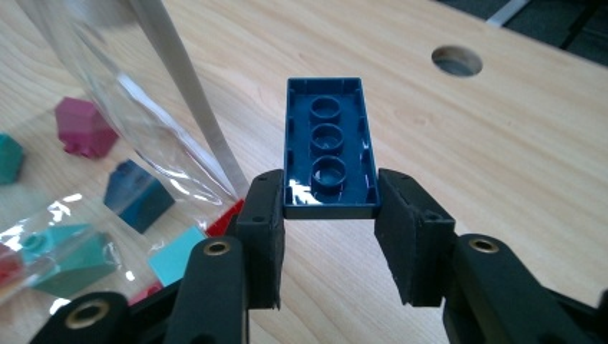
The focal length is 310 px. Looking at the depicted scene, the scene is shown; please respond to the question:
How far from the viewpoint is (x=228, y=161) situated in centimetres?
19.4

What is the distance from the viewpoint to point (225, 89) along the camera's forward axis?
28.6 cm

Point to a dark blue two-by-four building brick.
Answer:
[329, 146]

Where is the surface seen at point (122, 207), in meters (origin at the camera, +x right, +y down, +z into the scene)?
(-0.115, 0.022, 0.197)

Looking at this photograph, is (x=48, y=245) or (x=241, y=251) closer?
(x=241, y=251)

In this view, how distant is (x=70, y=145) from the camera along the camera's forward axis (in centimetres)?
23.9

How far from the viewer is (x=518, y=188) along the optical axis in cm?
22.8

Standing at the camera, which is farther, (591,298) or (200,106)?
(591,298)

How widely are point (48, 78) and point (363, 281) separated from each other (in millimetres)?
340

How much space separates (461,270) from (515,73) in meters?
0.313

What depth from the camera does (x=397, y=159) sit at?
0.797ft

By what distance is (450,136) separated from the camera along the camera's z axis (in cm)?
25.5

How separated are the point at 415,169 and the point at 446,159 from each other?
28mm

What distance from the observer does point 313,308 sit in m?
0.185

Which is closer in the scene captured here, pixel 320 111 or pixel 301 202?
pixel 301 202

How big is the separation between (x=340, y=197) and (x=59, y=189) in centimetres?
23.0

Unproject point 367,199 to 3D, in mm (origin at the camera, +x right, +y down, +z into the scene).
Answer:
(21, 9, 102)

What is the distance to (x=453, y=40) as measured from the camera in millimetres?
327
